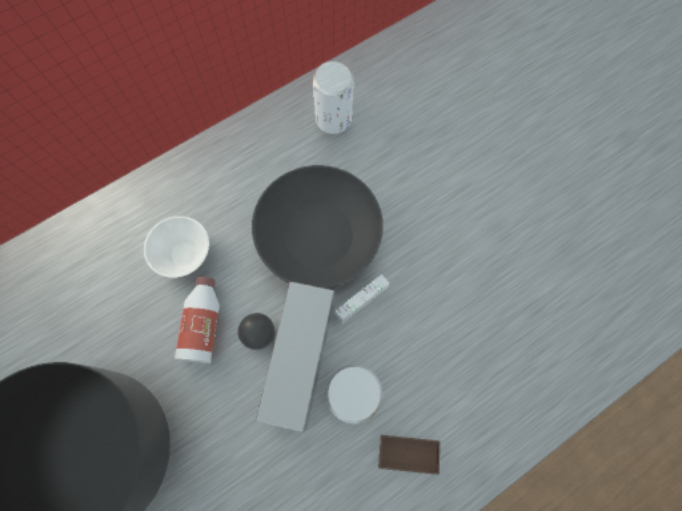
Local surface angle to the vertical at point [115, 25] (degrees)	0
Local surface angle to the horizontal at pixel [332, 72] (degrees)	0
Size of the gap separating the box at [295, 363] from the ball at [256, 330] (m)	0.013
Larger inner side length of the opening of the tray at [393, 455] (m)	0.083
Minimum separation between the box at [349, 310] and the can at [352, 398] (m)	0.068
